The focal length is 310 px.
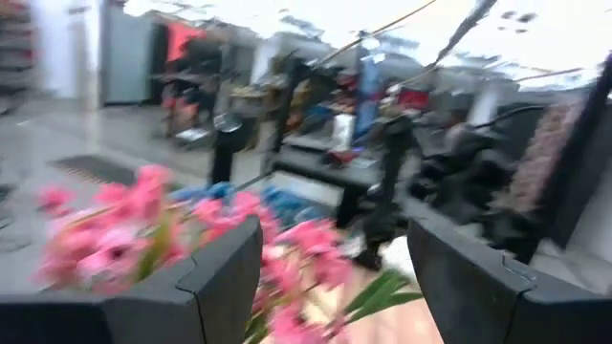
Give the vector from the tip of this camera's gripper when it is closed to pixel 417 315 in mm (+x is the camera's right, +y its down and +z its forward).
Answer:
(229, 291, 568)

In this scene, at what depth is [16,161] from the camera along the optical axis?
260.4 centimetres

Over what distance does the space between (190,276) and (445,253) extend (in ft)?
0.206

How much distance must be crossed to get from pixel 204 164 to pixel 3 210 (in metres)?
1.690

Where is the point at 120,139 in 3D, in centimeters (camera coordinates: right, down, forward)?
(-219.7, -41.8, 357.9)

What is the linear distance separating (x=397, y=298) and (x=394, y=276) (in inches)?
1.06

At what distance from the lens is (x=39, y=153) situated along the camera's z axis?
2825mm

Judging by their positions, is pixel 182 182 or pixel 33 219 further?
pixel 182 182

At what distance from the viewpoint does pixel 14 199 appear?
2.147 m

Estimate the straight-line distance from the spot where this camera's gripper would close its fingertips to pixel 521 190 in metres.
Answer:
0.435

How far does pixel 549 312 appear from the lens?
51 mm

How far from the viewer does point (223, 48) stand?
3.932 meters

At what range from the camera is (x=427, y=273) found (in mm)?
91

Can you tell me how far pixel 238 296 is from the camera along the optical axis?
0.079 metres

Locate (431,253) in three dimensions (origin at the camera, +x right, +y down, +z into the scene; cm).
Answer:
(3.5, 2.3, 8.9)

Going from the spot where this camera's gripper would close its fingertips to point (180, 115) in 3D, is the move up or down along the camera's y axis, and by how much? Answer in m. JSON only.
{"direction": "up", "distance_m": 0.794}

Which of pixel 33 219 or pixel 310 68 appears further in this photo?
pixel 33 219

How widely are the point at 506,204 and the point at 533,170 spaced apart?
57 mm

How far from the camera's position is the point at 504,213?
43.4 centimetres

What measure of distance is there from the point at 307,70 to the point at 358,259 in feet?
2.459

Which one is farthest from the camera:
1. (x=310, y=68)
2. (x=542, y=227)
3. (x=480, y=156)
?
(x=310, y=68)

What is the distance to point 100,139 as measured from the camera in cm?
345.6

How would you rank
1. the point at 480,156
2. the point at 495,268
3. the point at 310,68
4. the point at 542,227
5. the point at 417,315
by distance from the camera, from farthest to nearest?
the point at 310,68, the point at 417,315, the point at 480,156, the point at 542,227, the point at 495,268

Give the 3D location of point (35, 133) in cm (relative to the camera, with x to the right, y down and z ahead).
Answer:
(-284.4, -43.4, 319.2)

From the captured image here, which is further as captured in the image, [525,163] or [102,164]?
[102,164]

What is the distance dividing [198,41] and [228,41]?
373 millimetres

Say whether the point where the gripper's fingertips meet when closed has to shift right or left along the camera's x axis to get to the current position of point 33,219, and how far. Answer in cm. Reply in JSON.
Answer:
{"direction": "left", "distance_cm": 181.1}
